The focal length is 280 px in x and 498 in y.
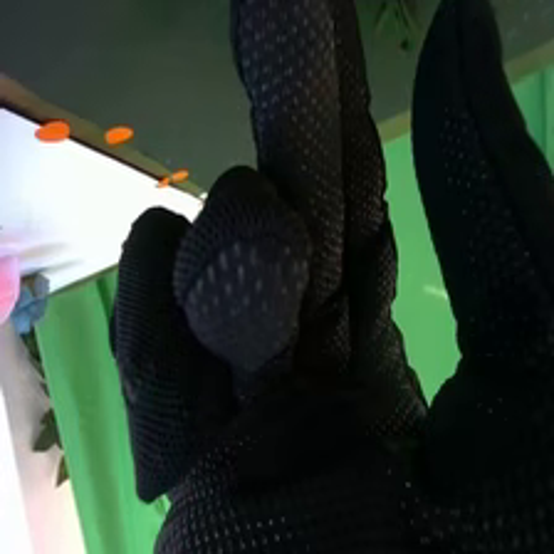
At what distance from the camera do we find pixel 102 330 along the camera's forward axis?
2.918 ft

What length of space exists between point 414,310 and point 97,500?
1.03 meters

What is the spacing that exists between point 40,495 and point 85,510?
7.779 feet

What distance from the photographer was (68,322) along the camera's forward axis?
0.87 m

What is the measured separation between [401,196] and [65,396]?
3.550ft

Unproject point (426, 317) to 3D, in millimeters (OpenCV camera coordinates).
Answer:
(397, 66, 752)

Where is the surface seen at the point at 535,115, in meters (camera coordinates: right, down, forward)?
(0.660, -0.232, 0.716)

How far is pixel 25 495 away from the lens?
95.89 inches

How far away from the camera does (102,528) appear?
899 mm

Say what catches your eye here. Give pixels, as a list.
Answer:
- pink flower [8, 288]

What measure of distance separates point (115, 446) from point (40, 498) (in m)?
2.49

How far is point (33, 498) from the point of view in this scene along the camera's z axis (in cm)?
248.8

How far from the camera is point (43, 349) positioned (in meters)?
0.87

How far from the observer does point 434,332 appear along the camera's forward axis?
2.459ft

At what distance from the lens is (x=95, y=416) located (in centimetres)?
89.3
